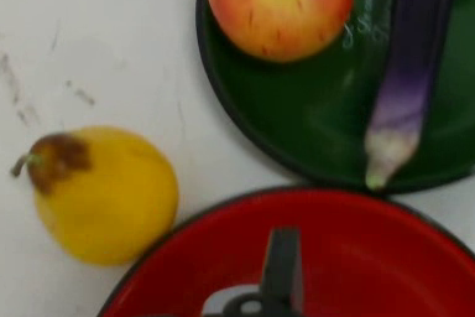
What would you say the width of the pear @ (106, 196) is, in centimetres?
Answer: 7.0 centimetres
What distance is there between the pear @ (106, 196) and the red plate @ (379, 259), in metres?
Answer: 0.147 metres
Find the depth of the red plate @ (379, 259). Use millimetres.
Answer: 411 millimetres
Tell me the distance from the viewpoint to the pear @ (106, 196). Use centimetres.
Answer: 38.0 centimetres
